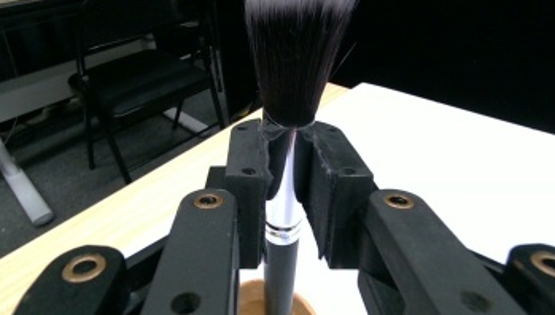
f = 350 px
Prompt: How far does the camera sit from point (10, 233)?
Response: It's about 114.2 cm away.

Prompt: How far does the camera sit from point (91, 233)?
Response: It's about 35.8 cm away.

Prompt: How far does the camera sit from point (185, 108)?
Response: It's about 177.0 cm away.

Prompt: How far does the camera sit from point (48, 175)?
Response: It's about 137.7 cm away.

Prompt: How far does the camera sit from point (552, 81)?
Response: It's about 75.0 cm away.

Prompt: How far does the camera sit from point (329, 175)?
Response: It's about 8.2 cm away.

